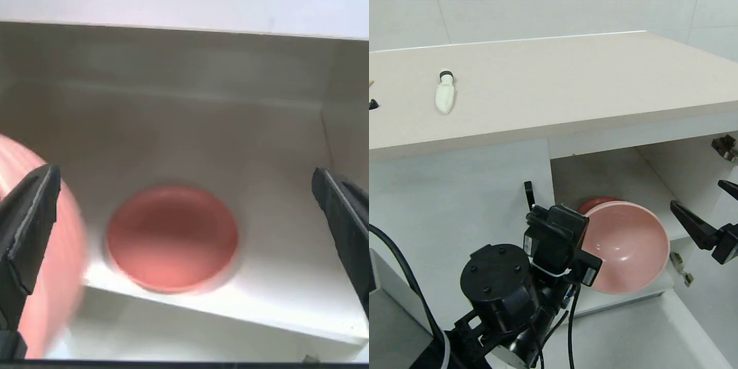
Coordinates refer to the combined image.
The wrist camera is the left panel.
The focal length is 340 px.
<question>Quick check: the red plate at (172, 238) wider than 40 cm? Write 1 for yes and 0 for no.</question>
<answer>0</answer>
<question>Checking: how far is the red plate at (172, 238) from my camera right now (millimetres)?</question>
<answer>456 mm from the camera.</answer>
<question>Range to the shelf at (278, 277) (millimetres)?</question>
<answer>It's about 431 mm away.</answer>
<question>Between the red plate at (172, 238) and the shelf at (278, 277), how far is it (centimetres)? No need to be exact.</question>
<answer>Close to 14 cm.</answer>
